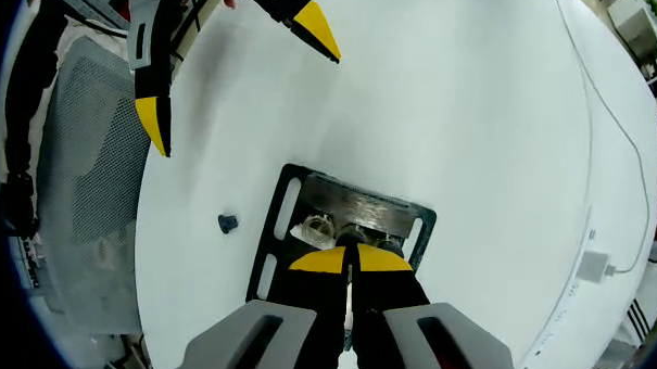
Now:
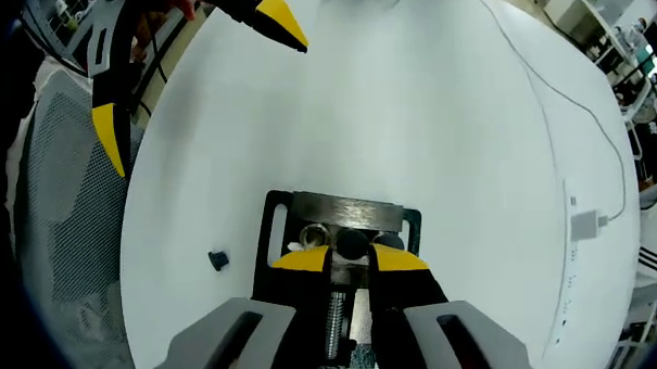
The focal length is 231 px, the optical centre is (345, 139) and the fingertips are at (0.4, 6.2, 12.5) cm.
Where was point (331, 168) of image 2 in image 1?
[351, 153]
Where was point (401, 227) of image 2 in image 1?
[410, 230]
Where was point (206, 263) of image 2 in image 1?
[215, 225]
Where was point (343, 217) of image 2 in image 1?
[351, 212]
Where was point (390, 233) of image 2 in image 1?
[395, 239]
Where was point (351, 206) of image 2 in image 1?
[362, 202]
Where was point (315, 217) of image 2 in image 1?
[322, 207]
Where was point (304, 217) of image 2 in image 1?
[312, 205]
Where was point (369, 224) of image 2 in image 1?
[377, 224]
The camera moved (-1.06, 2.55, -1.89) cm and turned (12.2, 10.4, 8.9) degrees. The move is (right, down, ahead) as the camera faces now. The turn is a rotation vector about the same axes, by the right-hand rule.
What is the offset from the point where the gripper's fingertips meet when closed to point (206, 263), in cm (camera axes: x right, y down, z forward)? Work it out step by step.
Match in image 1: (215, 225)
Lens distortion: too large to triangulate
Depth ~ 16.0 cm
Right of the camera ~ -12.8 cm
Down from the camera ~ 11.4 cm
From the fingertips = (right, down, depth) - fingertips = (-12.8, 11.4, 16.0) - (0.4, 6.2, 12.5) = (-13.2, 5.2, 3.5) cm
Between the fingers? no
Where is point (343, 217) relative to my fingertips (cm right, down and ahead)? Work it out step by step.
Match in image 1: (351, 212)
Lens distortion: small
Without the rotation = (351, 212) rotated by (-12.2, -10.4, -8.9) degrees = (324, 273)
Disparity in y = 273 - 217 = 56 px
Pixels from centre = 273 - 139 = 134 px
Depth = (focal length * move down - pixels from centre * move ahead) / disparity = (231 * 2.55 - 134 * (-1.89)) / 56 = (589.05 - (-253.26)) / 56 = 842.31 / 56 = 15.0 cm
Right of the camera ~ -0.1 cm
Down from the camera ~ 5.3 cm
From the fingertips = (right, down, depth) - fingertips = (-0.1, 5.3, 15.0) - (0.4, 6.2, 12.5) = (-0.5, -0.9, 2.5) cm
Between the fingers? no
